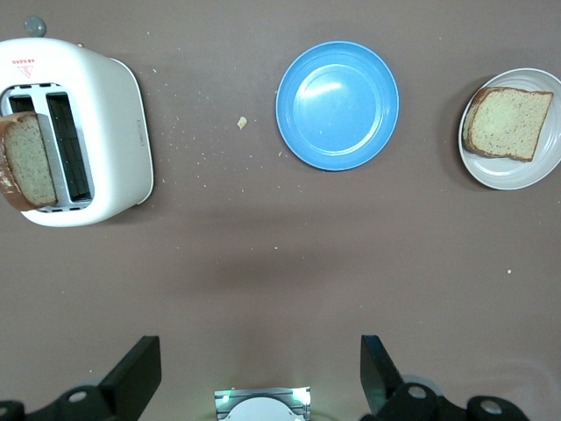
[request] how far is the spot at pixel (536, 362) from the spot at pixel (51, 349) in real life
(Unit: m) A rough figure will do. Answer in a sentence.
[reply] I'd say 0.98 m.
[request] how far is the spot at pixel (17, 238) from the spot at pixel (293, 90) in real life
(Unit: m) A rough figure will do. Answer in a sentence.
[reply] I'd say 0.54 m.
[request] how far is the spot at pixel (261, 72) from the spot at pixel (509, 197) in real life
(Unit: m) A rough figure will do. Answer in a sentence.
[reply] I'd say 0.50 m.
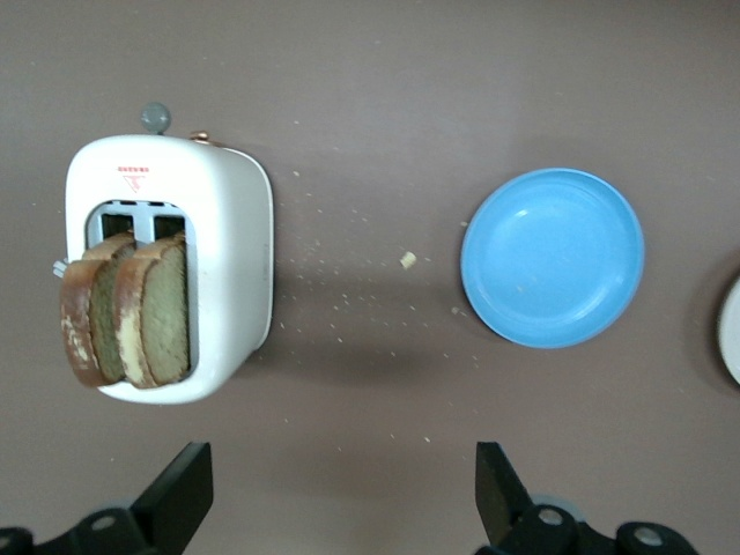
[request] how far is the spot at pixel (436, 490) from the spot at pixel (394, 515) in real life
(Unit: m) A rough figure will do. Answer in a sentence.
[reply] I'd say 0.06 m.
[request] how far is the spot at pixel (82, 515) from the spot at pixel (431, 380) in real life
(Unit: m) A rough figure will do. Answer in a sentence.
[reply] I'd say 0.49 m.
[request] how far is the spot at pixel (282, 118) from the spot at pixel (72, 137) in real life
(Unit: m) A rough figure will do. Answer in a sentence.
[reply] I'd say 0.23 m.
